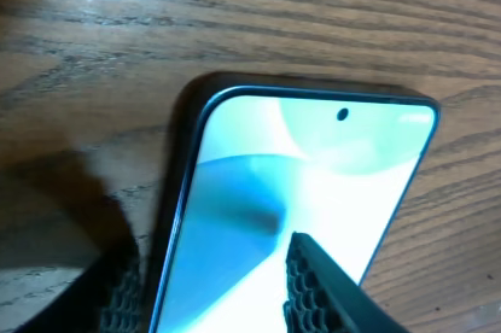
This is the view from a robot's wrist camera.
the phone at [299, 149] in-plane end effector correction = right 2.5cm, up 2.5cm
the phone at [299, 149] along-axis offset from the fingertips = 1.0cm
